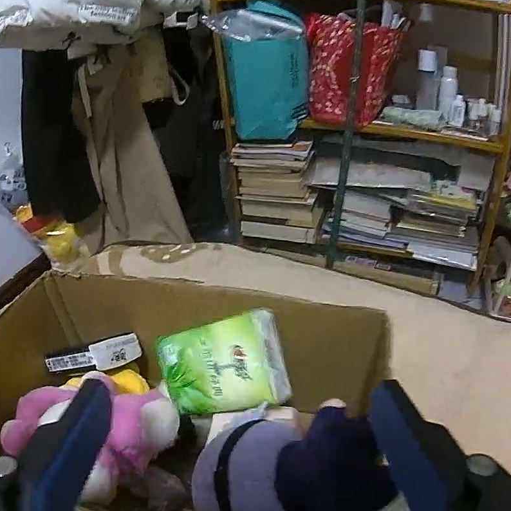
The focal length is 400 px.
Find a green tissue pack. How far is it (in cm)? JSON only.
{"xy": [227, 364], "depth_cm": 21.9}
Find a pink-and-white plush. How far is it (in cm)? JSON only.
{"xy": [145, 422], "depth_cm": 21.1}
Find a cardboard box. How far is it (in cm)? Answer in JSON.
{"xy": [338, 350], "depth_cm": 23.6}
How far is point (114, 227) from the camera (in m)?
1.070
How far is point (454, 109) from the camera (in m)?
0.788
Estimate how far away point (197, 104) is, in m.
1.014
